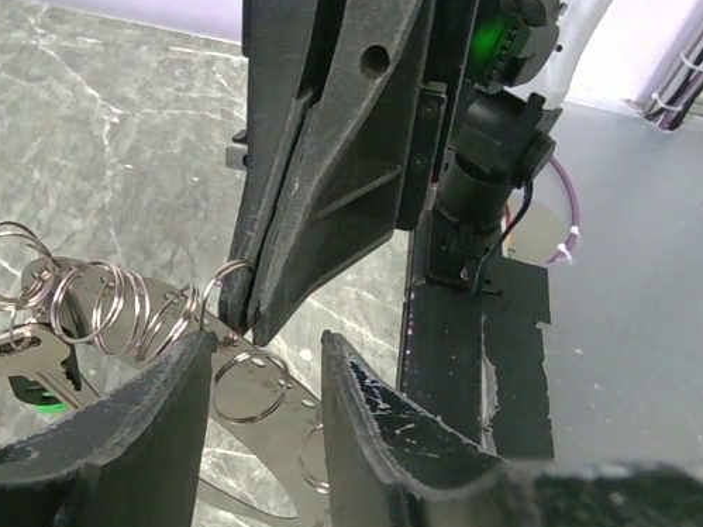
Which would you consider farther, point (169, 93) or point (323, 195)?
point (169, 93)

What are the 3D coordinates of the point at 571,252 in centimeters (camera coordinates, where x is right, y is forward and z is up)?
(20.8, 60.7, 1.0)

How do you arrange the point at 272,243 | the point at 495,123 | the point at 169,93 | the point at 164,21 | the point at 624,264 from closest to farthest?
the point at 272,243, the point at 495,123, the point at 624,264, the point at 169,93, the point at 164,21

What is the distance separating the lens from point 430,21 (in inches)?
6.70

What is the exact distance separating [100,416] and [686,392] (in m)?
0.54

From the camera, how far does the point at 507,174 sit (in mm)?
515

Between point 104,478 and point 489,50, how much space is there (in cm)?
26.8

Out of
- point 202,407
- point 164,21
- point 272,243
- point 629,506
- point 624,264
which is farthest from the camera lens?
point 164,21

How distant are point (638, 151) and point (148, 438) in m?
0.77

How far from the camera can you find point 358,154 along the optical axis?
0.590 ft

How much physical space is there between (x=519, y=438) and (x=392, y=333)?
0.406ft

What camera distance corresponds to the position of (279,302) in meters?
0.16

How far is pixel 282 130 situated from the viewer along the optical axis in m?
0.16

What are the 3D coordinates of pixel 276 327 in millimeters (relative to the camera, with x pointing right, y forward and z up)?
(-20, 160, -17)

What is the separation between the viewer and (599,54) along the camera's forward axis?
77.8 centimetres

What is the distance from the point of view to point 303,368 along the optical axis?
467 mm

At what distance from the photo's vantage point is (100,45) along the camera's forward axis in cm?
69.5

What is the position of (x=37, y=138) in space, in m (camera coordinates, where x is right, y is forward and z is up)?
(-0.313, 0.574, 0.124)

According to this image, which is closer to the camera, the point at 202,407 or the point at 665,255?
the point at 202,407

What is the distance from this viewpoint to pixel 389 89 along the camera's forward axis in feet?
0.57

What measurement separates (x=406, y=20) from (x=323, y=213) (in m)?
0.06

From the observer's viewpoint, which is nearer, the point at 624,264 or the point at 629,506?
the point at 629,506

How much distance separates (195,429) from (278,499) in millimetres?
310
